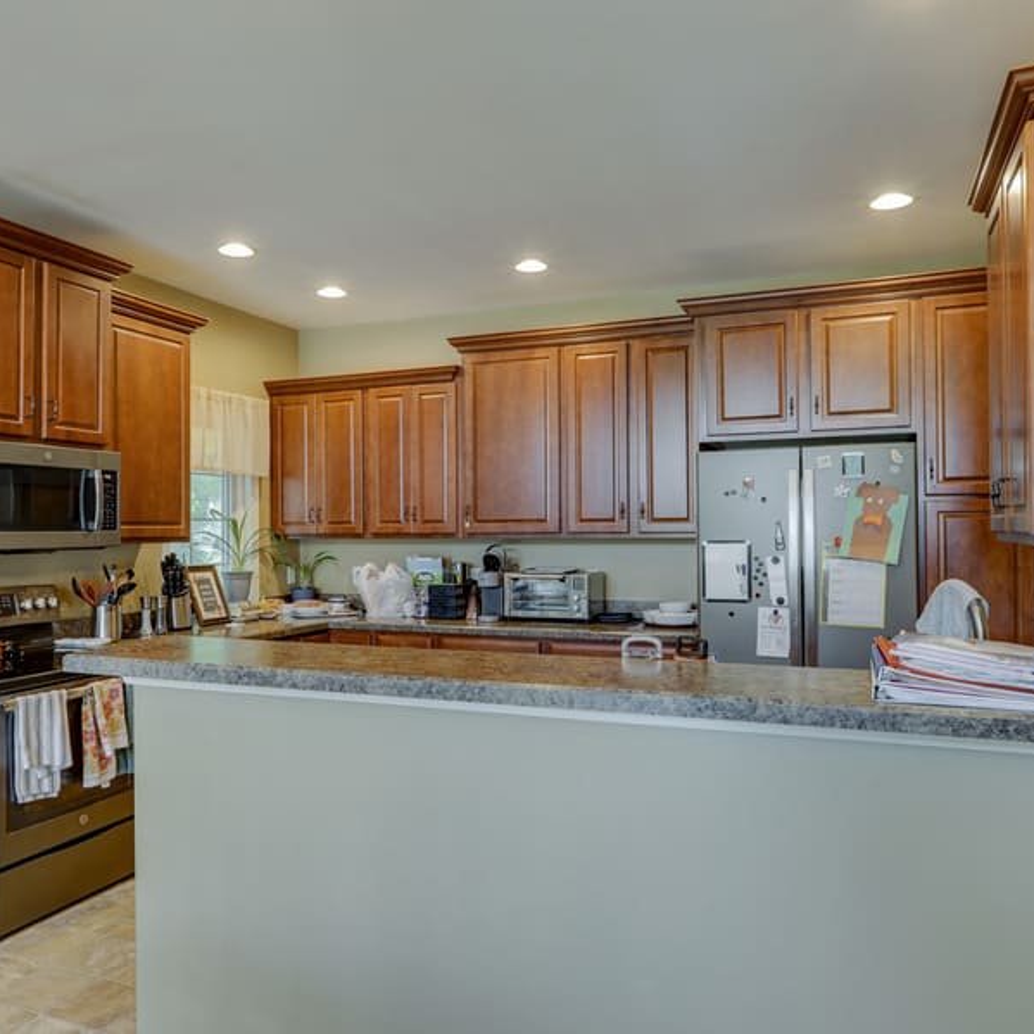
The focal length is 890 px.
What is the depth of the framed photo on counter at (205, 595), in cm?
464.5
